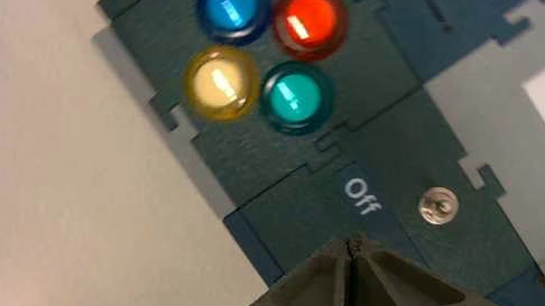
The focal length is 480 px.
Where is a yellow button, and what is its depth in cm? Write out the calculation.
Pixel: (222, 83)
Endpoints: (222, 46), (222, 120)
Span in pixels = 120 − 46 = 74 px
Real span ≈ 3.2 cm
Depth = focal length × real span ÷ span in pixels = 480 × 3.2 ÷ 74 = 20.8 cm
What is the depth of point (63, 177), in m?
0.30
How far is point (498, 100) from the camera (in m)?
0.21
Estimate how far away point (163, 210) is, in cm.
30.5
